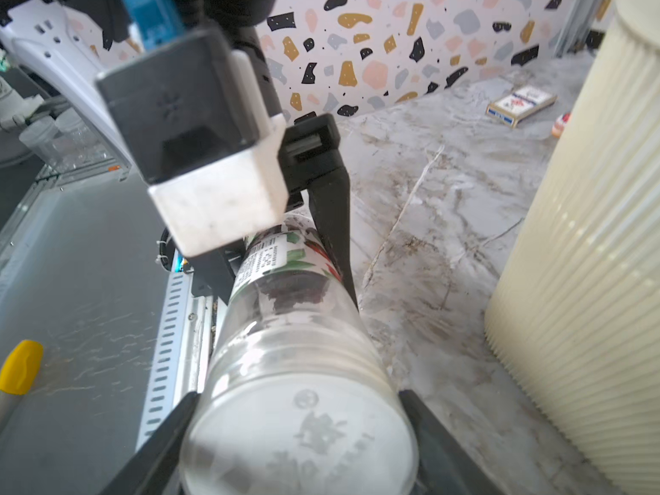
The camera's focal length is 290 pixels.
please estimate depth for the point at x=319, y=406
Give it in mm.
70 millimetres
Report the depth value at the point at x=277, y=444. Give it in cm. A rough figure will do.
7 centimetres
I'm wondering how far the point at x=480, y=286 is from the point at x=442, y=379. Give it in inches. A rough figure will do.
5 inches
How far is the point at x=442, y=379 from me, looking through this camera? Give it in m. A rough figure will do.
0.32 metres
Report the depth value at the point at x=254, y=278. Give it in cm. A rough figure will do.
11 centimetres
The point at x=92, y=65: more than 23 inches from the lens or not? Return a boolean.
False
